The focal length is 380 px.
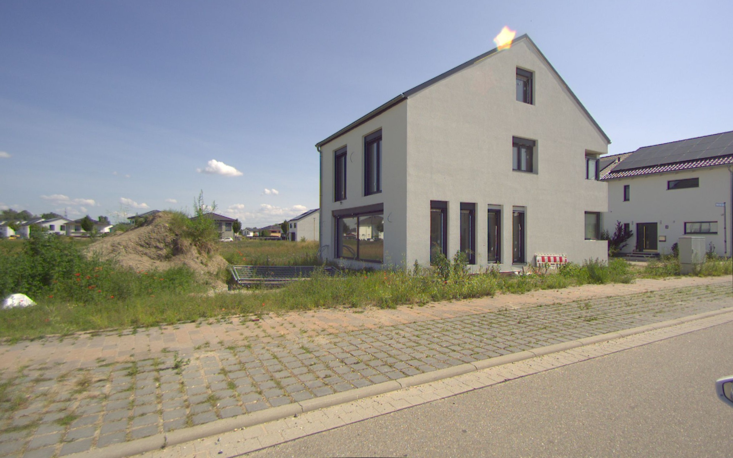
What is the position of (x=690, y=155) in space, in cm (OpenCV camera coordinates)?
(2254, -513, 2634)

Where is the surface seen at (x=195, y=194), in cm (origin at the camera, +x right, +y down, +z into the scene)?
(-572, -117, 1234)

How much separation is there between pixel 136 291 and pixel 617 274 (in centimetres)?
1347

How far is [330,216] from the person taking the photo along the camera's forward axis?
18534 mm

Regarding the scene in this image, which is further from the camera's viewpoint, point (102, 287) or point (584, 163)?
point (584, 163)

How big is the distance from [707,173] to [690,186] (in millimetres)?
1209

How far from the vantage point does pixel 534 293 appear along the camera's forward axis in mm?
8762

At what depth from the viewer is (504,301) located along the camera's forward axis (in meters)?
7.65

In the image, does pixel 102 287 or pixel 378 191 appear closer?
pixel 102 287

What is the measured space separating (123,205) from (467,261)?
40.7 feet

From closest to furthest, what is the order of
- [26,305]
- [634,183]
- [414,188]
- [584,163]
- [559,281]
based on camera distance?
1. [26,305]
2. [559,281]
3. [414,188]
4. [584,163]
5. [634,183]

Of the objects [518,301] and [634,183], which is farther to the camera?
[634,183]

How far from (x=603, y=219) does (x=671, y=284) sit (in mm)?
23147

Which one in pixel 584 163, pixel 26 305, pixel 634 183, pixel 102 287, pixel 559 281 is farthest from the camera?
pixel 634 183

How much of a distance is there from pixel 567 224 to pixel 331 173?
11.3 m

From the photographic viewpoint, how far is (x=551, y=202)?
16.7m

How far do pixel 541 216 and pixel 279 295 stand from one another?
41.4 feet

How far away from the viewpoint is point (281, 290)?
845 centimetres

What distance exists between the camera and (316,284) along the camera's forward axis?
26.0ft

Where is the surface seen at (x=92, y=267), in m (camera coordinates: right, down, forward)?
(-6.34, 0.78, 8.60)

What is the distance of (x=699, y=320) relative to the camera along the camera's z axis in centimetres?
656

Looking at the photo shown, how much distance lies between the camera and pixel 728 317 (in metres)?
6.85

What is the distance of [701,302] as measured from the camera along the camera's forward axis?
8095 millimetres
